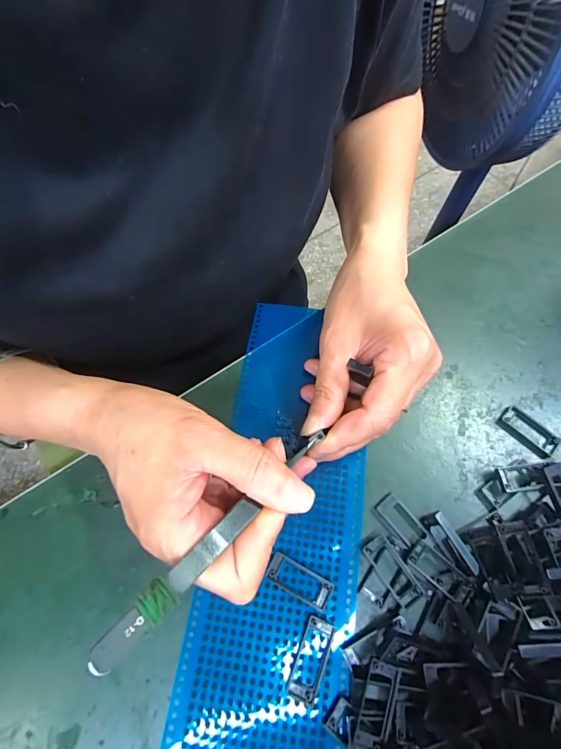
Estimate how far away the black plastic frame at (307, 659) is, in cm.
19.3
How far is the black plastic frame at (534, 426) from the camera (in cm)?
24.4
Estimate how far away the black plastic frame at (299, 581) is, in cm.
20.9
